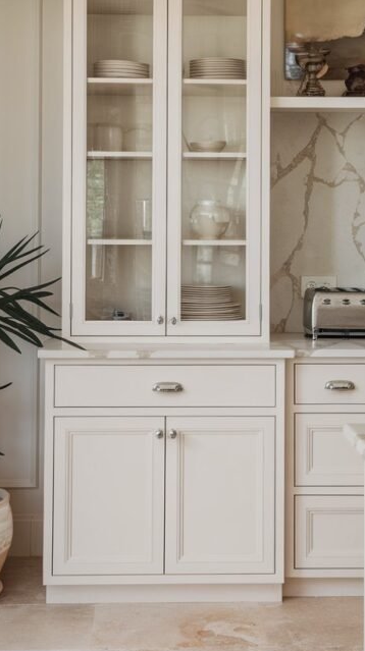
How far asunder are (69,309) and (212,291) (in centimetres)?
52

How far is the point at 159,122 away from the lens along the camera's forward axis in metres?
3.24

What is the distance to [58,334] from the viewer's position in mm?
3616

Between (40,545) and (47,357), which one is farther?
(40,545)

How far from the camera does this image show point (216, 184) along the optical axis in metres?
3.29

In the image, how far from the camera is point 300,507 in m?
3.32

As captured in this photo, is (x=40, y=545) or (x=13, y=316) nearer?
(x=13, y=316)

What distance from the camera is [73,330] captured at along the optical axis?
3.29m

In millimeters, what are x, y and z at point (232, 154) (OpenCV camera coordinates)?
(185, -630, 3283)

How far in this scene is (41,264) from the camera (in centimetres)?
371

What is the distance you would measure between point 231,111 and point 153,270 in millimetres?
654

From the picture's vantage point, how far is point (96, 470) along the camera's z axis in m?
3.25

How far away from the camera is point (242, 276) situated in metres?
3.32

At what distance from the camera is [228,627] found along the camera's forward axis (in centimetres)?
311

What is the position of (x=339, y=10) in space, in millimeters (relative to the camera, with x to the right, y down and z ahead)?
(646, -1299, 3627)

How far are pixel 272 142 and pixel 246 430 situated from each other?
1.21m

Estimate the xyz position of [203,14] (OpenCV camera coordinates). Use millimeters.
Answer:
(76, -1140, 3238)

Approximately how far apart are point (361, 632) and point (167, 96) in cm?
197

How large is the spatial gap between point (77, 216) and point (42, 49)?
32.6 inches

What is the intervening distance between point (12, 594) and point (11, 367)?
89 centimetres
